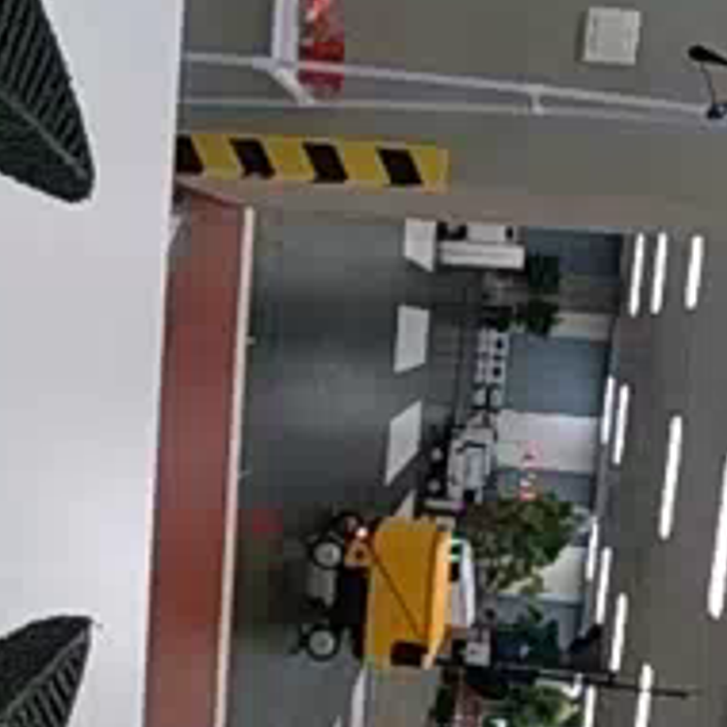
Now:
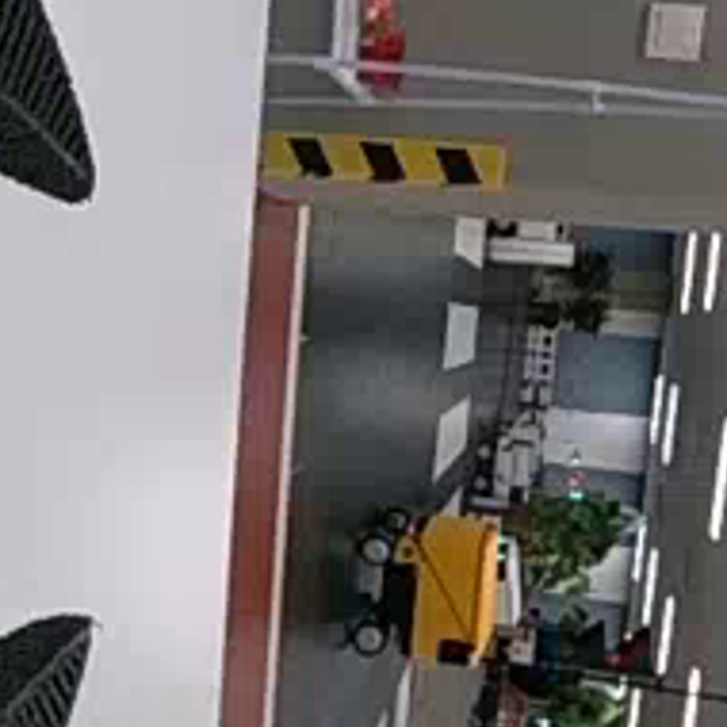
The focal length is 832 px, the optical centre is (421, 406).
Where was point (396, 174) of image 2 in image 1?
[337, 174]
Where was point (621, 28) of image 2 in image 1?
[560, 31]
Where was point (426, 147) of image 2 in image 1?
[367, 148]
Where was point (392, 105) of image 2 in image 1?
[332, 106]
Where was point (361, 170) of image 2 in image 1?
[303, 171]
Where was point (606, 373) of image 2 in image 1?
[557, 375]
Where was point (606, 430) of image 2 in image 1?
[558, 431]
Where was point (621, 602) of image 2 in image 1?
[575, 602]
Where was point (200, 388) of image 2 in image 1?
[108, 379]
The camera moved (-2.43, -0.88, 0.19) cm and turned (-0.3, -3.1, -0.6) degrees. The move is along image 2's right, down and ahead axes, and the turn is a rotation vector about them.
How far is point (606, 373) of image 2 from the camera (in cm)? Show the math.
Same point in image 1: (557, 375)
Lens distortion: small
Without the rotation = (557, 375) rotated by (0.3, 3.1, 0.6) degrees = (604, 372)
Parallax in x = 604 − 606 = -2 px, too small to triangulate
Depth ≈ 1305.5 cm
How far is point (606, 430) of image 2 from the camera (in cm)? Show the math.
Same point in image 1: (558, 431)
Lens distortion: small
Without the rotation = (558, 431) rotated by (0.3, 3.1, 0.6) degrees = (604, 429)
Parallax in x = 604 − 606 = -2 px, too small to triangulate
Depth ≈ 1318.5 cm
